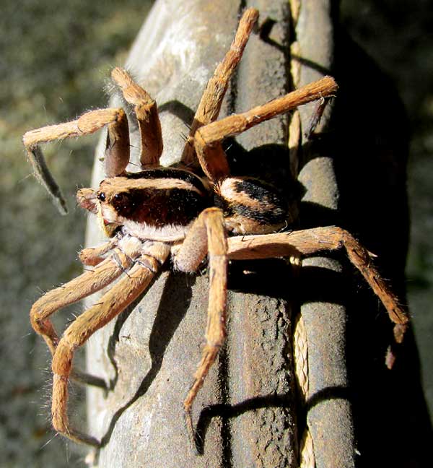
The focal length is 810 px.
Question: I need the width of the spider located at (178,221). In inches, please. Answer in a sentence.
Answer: The spider located at (178,221) is roughly 1.4 in across.

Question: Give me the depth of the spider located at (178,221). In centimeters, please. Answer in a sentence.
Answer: Looking through the camera, the spider located at (178,221) is about 7.6 cm away.

